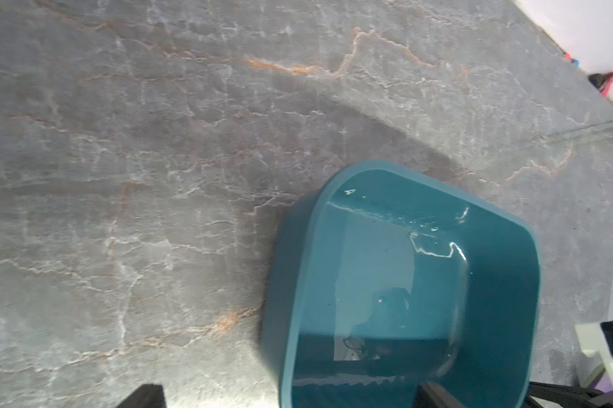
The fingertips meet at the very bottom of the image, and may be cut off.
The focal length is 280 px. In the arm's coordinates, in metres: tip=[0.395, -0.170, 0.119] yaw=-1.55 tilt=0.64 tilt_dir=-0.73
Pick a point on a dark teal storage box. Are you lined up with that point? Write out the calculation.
Dark teal storage box: pixel (398, 318)
Going straight down, the gripper lands at: (215, 320)
Offset right in the picture ≈ 0.170 m
Offset up in the picture ≈ -0.020 m
Picture right, in the arm's axes = (cos(yaw), sin(yaw)) = (cos(-1.55), sin(-1.55)) = (0.021, -1.000)
Picture up, in the arm's axes = (-sin(yaw), cos(yaw)) = (1.000, 0.021)
Move = offset right × picture right + offset up × picture up = 0.170 × (0.021, -1.000) + (-0.020) × (1.000, 0.021) = (-0.016, -0.170) m
Goal = tip + move = (0.395, -0.170) + (-0.016, -0.170) = (0.379, -0.340) m
Length of the move = √((-0.016)² + (-0.170)²) = 0.171 m
Lined up (within 0.02 m)? 0.171 ≥ 0.02, so no
